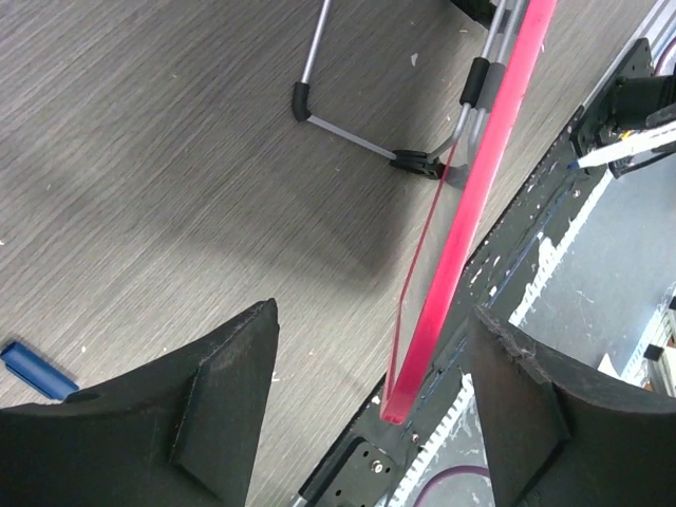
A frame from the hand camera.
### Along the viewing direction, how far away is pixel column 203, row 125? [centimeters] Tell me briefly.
Close to 29.2 centimetres.

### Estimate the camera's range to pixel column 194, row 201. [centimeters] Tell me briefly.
Pixel column 194, row 201 sits about 29.8 centimetres away.

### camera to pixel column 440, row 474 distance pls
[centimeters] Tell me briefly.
Estimated at 49.3 centimetres.

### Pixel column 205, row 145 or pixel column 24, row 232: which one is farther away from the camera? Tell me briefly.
Pixel column 205, row 145, it's more distant.

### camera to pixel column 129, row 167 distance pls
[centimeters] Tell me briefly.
Roughly 27.4 centimetres.

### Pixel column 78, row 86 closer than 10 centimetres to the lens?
no

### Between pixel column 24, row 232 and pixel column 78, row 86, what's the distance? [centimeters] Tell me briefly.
My estimate is 8.3 centimetres.

